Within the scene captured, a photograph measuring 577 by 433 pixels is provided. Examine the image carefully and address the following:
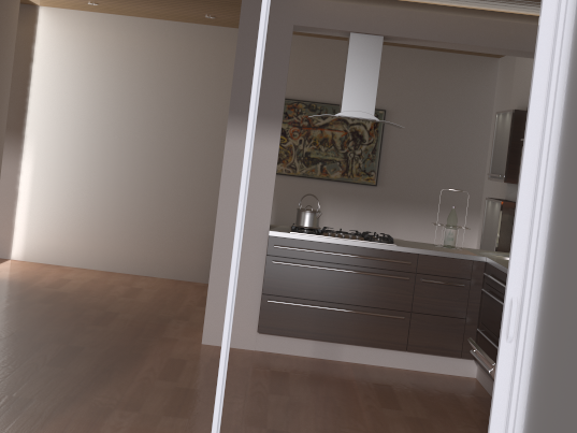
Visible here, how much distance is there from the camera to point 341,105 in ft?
23.4

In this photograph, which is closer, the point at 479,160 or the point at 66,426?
the point at 66,426

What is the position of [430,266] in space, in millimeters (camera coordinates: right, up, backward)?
(1031, -365, -7024)

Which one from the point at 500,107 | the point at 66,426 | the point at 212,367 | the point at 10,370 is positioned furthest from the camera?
the point at 500,107

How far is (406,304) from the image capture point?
704cm

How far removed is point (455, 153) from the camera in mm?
9977

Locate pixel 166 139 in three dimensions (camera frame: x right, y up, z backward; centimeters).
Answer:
(-129, 81, -995)

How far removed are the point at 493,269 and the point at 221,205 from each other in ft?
6.56

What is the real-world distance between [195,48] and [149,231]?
1.98 m

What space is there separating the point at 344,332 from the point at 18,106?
4.78m

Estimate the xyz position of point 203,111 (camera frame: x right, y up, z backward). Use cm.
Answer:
(-89, 111, -993)

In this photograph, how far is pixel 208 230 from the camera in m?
10.0

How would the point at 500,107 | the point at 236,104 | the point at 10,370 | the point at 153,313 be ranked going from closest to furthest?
1. the point at 10,370
2. the point at 236,104
3. the point at 153,313
4. the point at 500,107

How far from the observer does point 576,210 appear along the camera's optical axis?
11.9ft

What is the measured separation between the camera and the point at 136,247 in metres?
10.0

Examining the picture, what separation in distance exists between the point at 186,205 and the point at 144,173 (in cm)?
56

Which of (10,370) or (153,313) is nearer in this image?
(10,370)

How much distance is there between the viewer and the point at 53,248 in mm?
10026

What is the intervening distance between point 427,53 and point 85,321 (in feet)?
15.3

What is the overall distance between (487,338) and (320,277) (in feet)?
4.12

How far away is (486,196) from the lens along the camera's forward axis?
984 cm

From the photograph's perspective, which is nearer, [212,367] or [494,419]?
[494,419]

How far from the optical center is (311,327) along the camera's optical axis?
705 centimetres
